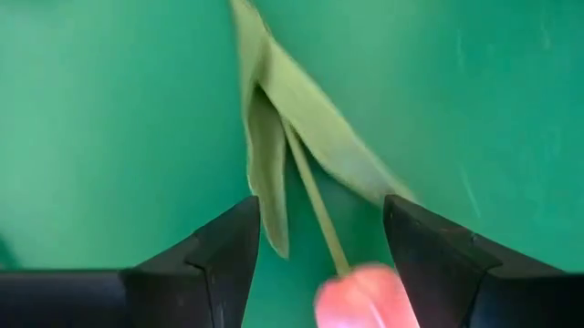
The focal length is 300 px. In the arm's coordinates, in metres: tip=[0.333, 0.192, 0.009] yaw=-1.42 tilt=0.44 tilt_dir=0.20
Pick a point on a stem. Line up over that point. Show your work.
Stem: pixel (318, 208)
Spot straight below the gripper: (317, 210)
Gap right in the image ≈ 0.000 m
Gap up in the image ≈ 0.001 m
Image right, in the arm's axes = (cos(yaw), sin(yaw)) = (cos(-1.42), sin(-1.42)) = (0.150, -0.989)
Image up, in the arm's axes = (-sin(yaw), cos(yaw)) = (0.989, 0.150)
Move = gap right * image right + gap up * image up = 0.000 * (0.150, -0.989) + 0.001 * (0.989, 0.150) = (0.001, 0.000) m
Goal = tip + move = (0.333, 0.192) + (0.001, 0.000) = (0.334, 0.192) m
Length of the move = sqrt(0.001^2 + 0.000^2) = 0.001 m
Lined up before the move (within 0.02 m)? 0.001 < 0.02, so yes
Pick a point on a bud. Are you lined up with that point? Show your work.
Bud: pixel (366, 296)
Spot straight below the gripper: (317, 210)
Gap right in the image ≈ 0.018 m
Gap up in the image ≈ -0.030 m
Image right, in the arm's axes = (cos(yaw), sin(yaw)) = (cos(-1.42), sin(-1.42)) = (0.150, -0.989)
Image up, in the arm's axes = (-sin(yaw), cos(yaw)) = (0.989, 0.150)
Move = gap right * image right + gap up * image up = 0.018 * (0.150, -0.989) + (-0.030) * (0.989, 0.150) = (-0.027, -0.022) m
Goal = tip + move = (0.333, 0.192) + (-0.027, -0.022) = (0.306, 0.170) m
Length of the move = sqrt((-0.027)^2 + (-0.022)^2) = 0.035 m
Lined up (within 0.02 m)? 0.035 >= 0.02, so no
